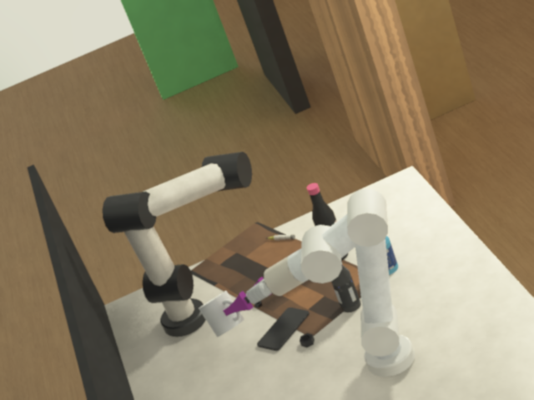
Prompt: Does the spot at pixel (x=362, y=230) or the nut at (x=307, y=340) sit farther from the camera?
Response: The nut at (x=307, y=340)

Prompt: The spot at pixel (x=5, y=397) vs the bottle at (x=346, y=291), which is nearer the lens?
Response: The bottle at (x=346, y=291)

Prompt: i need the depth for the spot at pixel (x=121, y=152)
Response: About 627cm

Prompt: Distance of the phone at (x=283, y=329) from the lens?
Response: About 309cm

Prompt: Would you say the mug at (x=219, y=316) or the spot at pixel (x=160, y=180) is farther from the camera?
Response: The spot at pixel (x=160, y=180)

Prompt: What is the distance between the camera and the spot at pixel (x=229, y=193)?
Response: About 557cm

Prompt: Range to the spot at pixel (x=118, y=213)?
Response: About 302cm

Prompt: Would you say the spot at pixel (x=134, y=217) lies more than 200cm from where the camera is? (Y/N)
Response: Y

